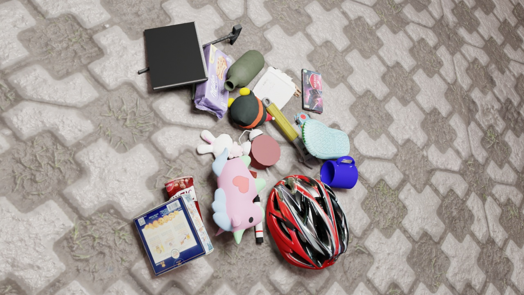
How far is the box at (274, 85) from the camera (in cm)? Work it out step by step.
Endpoints: (260, 78), (290, 99)
True size: about 11.3 cm
Apparent size = sqrt((290 - 260)^2 + (99 - 78)^2) = 37 px
Focal length: about 380 px
Depth = focal length * true size / apparent size = 380 * 11.3 / 37 = 116.1 cm
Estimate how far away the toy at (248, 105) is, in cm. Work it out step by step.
Endpoints: (239, 89), (263, 122)
True size: about 11.9 cm
Apparent size = sqrt((263 - 239)^2 + (122 - 89)^2) = 41 px
Depth = focal length * true size / apparent size = 380 * 11.9 / 41 = 110.3 cm
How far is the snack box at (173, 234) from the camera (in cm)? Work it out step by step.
Endpoints: (159, 205), (185, 264)
True size: about 14.7 cm
Apparent size = sqrt((185 - 159)^2 + (264 - 205)^2) = 64 px
Depth = focal length * true size / apparent size = 380 * 14.7 / 64 = 87.3 cm
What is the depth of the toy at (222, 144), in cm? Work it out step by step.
Endpoints: (198, 145), (243, 154)
True size: about 12.7 cm
Apparent size = sqrt((243 - 198)^2 + (154 - 145)^2) = 46 px
Depth = focal length * true size / apparent size = 380 * 12.7 / 46 = 104.9 cm
